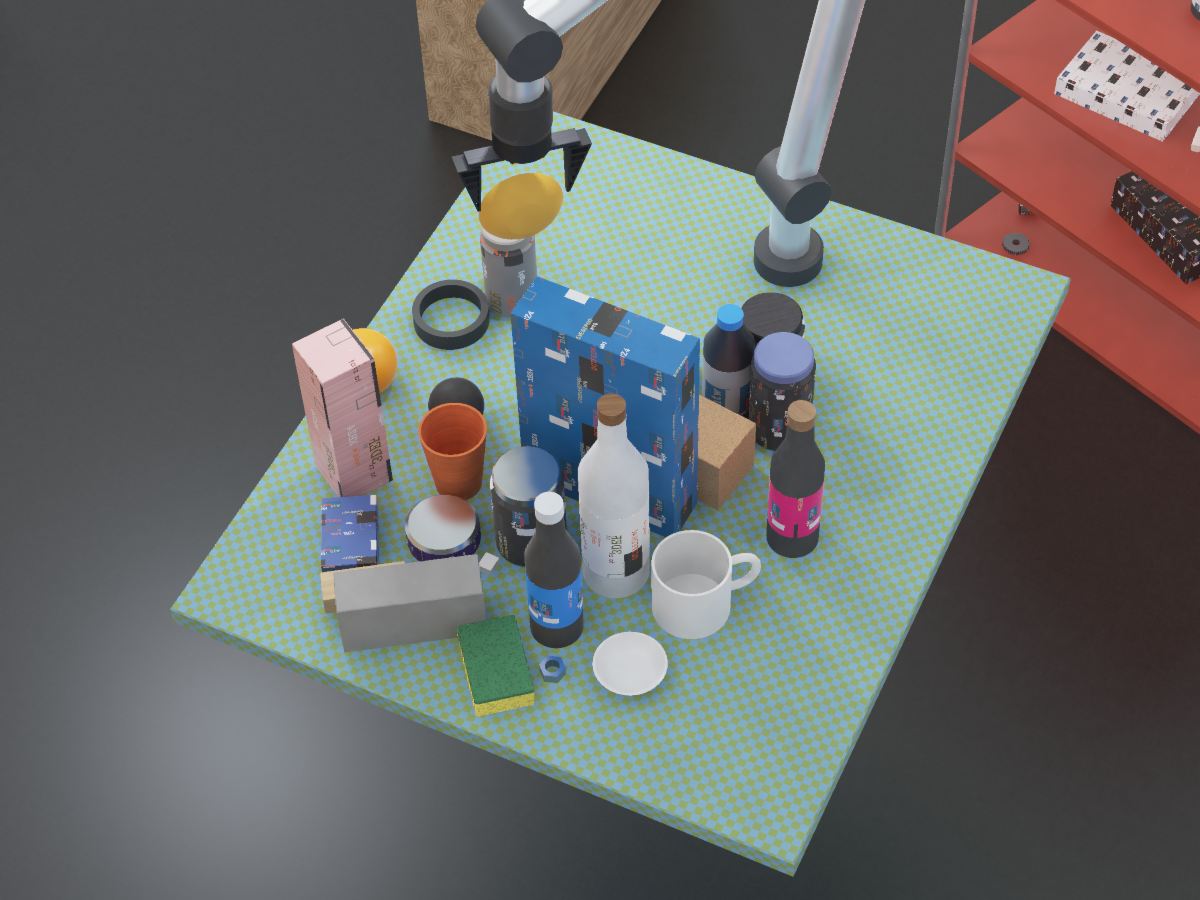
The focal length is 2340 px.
(1) what depth is the box seen at (x=349, y=532) at
(Unit: m) Answer in a sentence.
Solution: The estimated depth of the box seen at (x=349, y=532) from the camera is 2.66 m.
(2) How much distance lies between the bottle seen at (x=553, y=577) and the box seen at (x=349, y=532), point to point (m)? Answer in a sentence.
Solution: In the real scene, the bottle seen at (x=553, y=577) and the box seen at (x=349, y=532) are separated by 0.30 m, point to point.
(3) Tell me the distance from the viewpoint to the mug seen at (x=695, y=583). (Unit: m) Answer in a sentence.
Solution: The range from the camera to the mug seen at (x=695, y=583) is 2.64 m.
(4) Which one is farther, camera-wise: point (x=1055, y=177) or the bottle seen at (x=553, y=577)? Answer in a sentence.
Solution: In terms of distance to the camera, between point (x=1055, y=177) and the bottle seen at (x=553, y=577) the larger belongs to point (x=1055, y=177).
